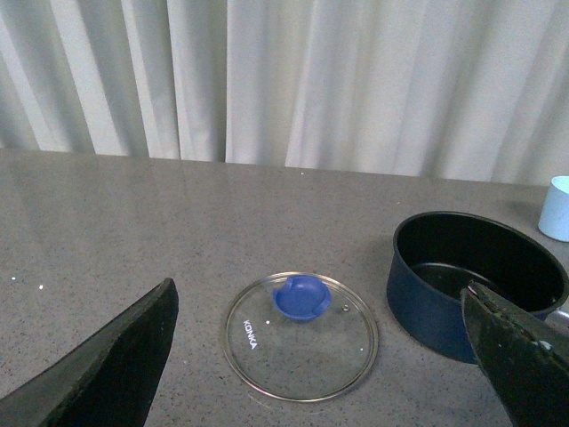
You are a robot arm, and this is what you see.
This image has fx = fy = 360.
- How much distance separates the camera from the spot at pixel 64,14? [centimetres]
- Approximately 61.9 centimetres.
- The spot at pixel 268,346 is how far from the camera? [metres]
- Around 0.371 metres.
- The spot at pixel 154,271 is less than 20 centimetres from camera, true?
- no
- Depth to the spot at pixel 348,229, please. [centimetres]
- Approximately 56.2 centimetres.
